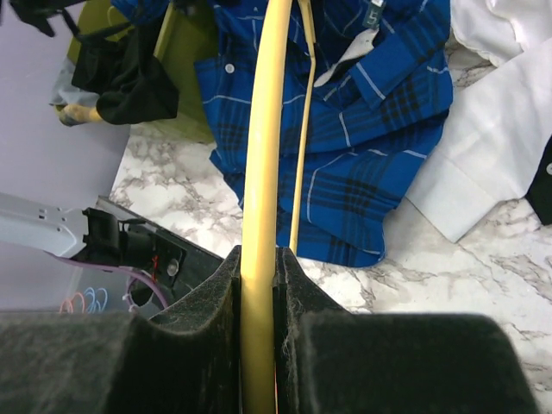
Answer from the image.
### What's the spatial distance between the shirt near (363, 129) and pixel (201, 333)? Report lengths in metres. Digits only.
0.350

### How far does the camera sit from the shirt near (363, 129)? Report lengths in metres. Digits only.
0.361

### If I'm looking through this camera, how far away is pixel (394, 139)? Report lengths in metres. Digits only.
0.359

